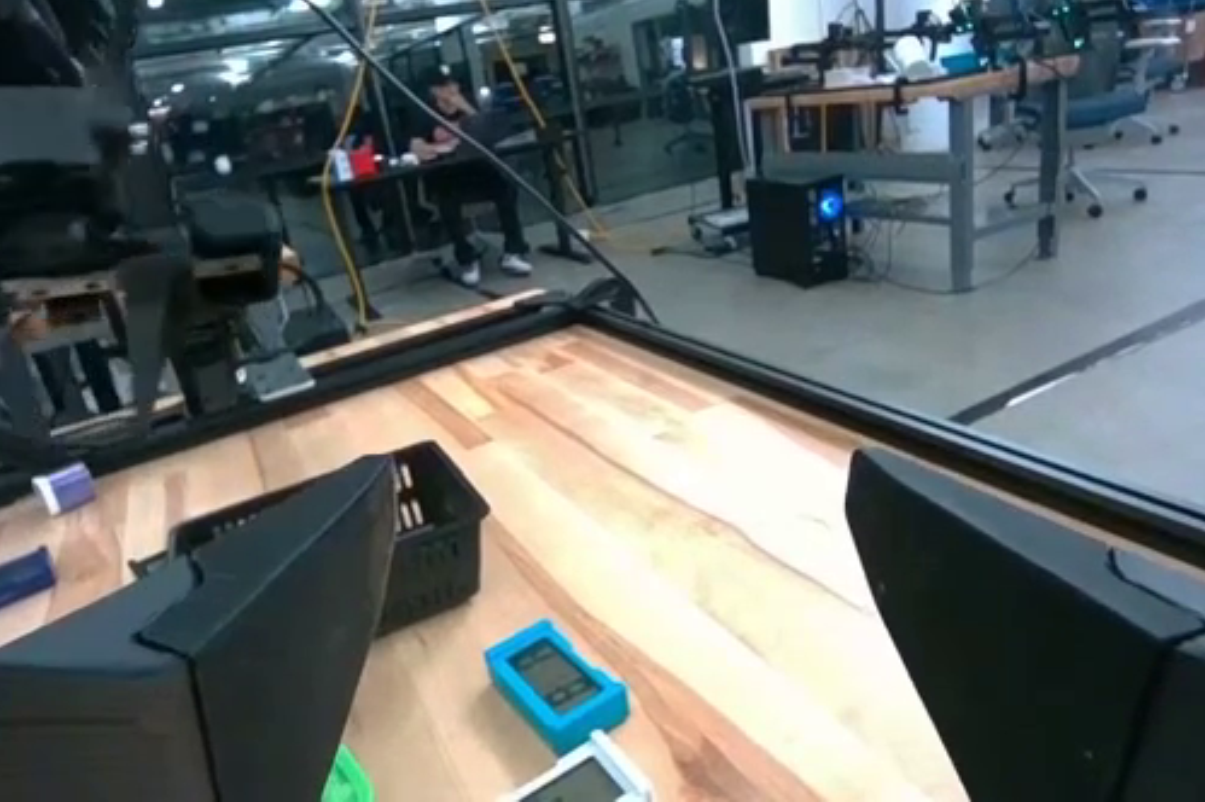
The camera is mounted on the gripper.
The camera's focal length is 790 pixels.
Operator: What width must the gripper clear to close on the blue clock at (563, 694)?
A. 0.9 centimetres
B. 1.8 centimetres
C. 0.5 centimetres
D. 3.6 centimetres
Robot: D
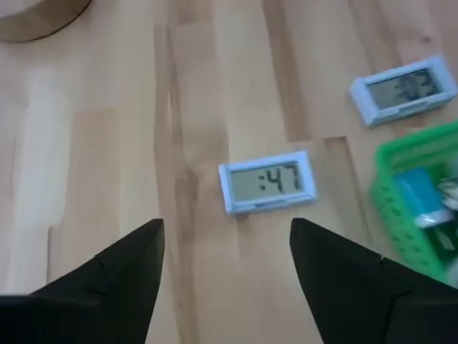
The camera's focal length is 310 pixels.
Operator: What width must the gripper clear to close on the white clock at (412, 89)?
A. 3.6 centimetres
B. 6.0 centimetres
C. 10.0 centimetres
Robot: A
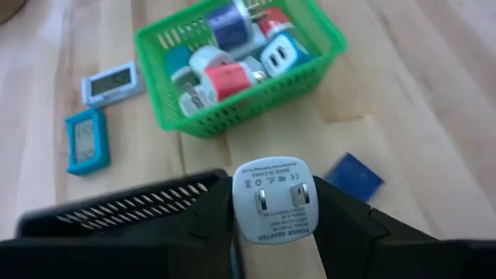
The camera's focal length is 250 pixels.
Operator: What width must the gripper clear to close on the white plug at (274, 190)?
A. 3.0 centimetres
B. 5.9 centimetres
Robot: A
